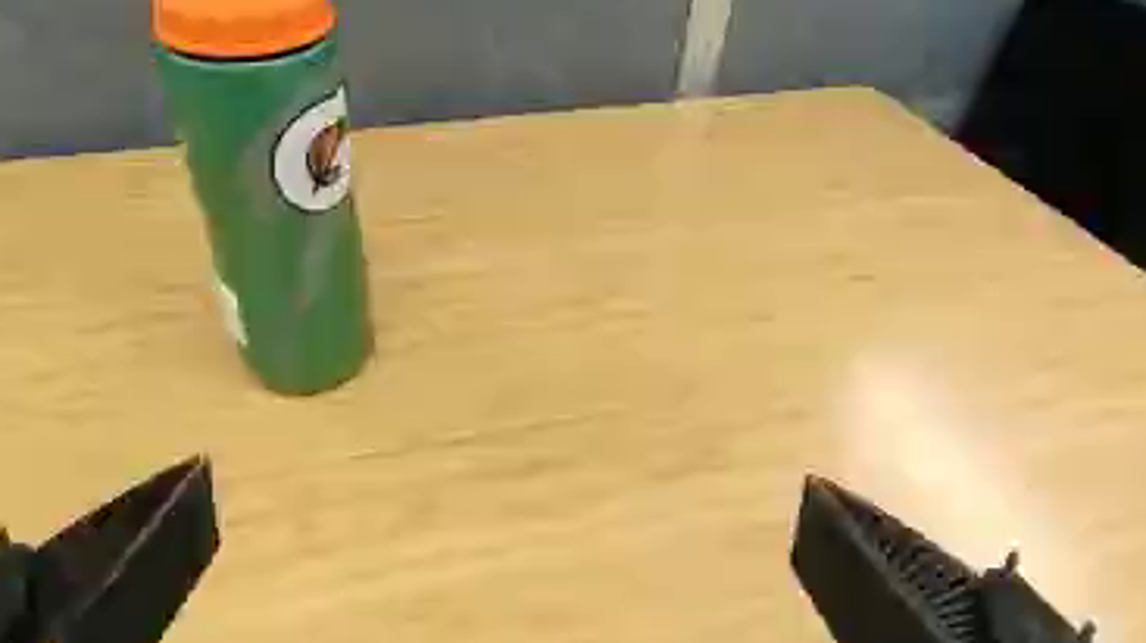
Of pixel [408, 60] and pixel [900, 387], pixel [408, 60] is higher.
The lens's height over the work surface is 29 cm.
